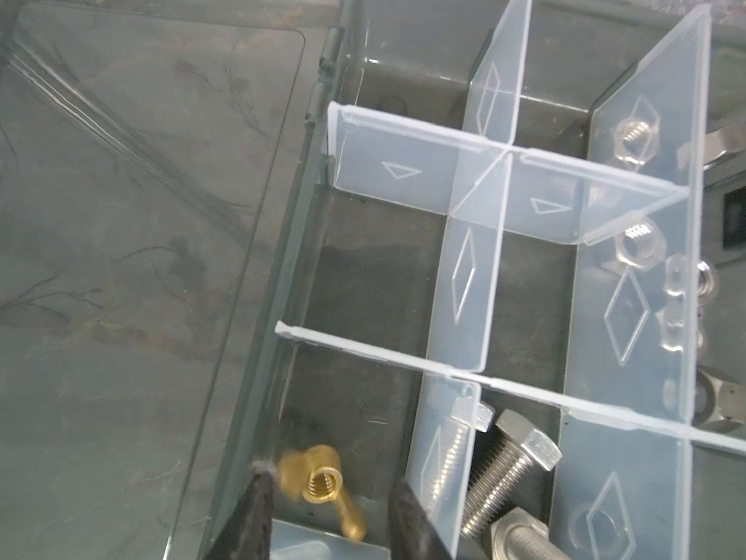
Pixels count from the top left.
- Which would a vertical shutter slit moving right-to-left across the frame expose first, the pale divider at (443, 459) or the lid at (71, 263)?
- The pale divider.
- In an image editor, if I drag the gripper horizontally until it overlaps the lid at (71, 263), which direction, left or right, do I drag?
- Left.
- To close the gap between the pale divider at (443, 459) and the brass wing nut at (320, 485) by moving only the pale divider at (443, 459), which way should the arm slide it in the image, right or left?
- Left.
